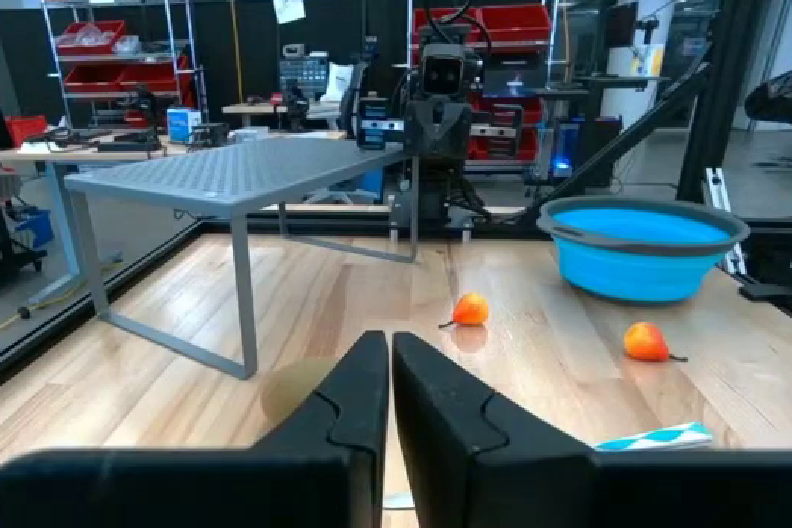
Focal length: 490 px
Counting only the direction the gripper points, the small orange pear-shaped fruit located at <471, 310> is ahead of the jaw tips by 347mm.
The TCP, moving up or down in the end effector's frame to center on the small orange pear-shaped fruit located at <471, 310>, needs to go 146mm down.
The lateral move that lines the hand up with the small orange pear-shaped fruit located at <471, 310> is 113mm to the right.
